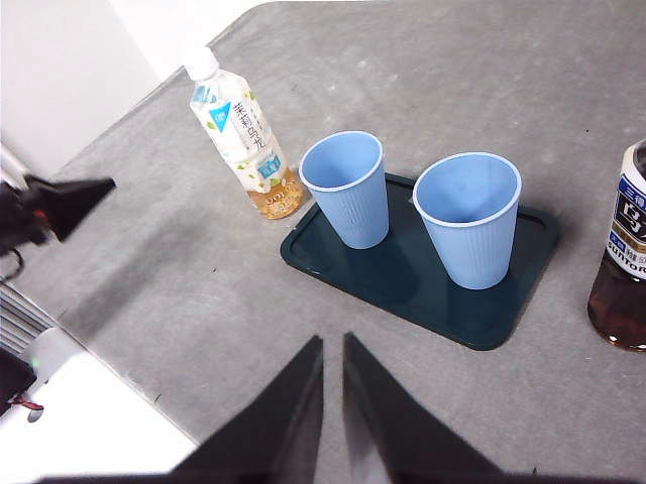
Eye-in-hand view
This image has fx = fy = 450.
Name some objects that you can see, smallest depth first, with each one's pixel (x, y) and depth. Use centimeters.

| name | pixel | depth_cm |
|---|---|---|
| clear bottle with label | [617, 300] | 32.0 |
| blue plastic cup | [466, 204] | 41.4 |
| clear bottle with label | [225, 105] | 42.8 |
| black tray | [404, 275] | 45.3 |
| blue plastic cup | [343, 171] | 47.3 |

